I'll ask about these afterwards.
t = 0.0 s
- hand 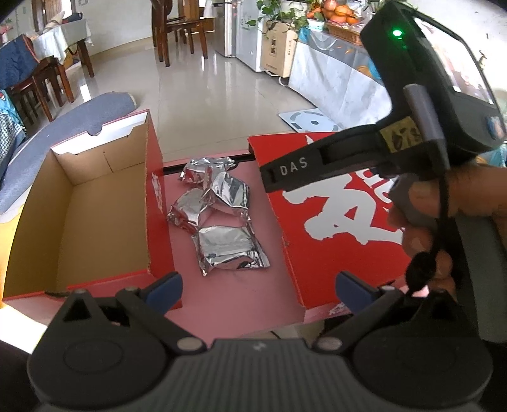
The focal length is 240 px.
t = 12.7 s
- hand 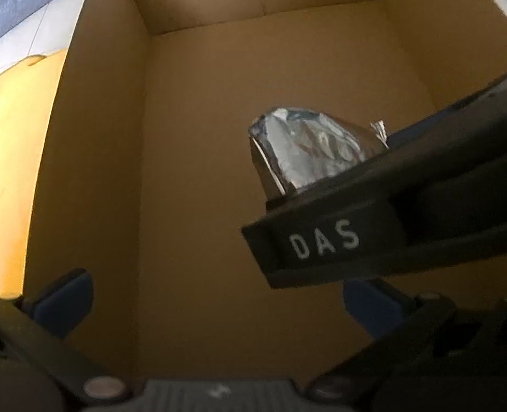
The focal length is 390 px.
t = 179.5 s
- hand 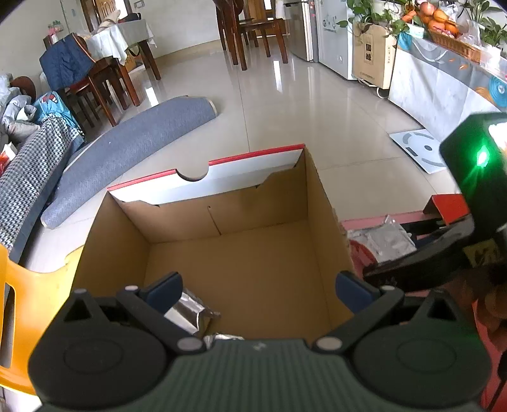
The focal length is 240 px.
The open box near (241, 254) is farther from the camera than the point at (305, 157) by 67 mm.
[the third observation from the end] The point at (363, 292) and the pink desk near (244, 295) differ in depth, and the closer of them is the point at (363, 292).
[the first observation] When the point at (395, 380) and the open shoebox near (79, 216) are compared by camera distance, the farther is the open shoebox near (79, 216).
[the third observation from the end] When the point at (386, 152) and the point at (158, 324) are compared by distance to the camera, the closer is the point at (158, 324).
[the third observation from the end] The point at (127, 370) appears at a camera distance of 42 mm.
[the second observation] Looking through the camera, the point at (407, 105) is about 268 mm away.
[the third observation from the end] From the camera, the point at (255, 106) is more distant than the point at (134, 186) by 727 mm.
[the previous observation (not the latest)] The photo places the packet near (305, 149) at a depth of 166 mm.
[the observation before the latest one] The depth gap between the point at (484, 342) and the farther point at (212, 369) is 142 mm.
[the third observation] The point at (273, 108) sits 1118 mm from the camera.
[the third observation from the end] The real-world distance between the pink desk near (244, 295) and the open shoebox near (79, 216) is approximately 347 mm.
